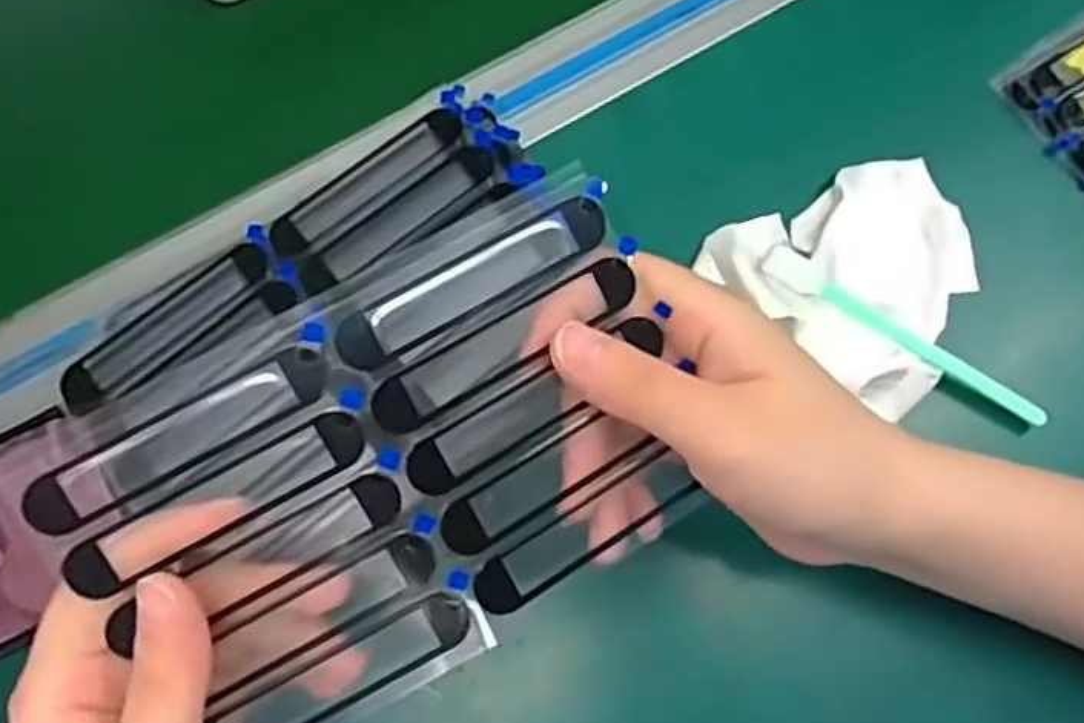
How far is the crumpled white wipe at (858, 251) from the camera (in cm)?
34.7
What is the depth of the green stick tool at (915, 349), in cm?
34.3
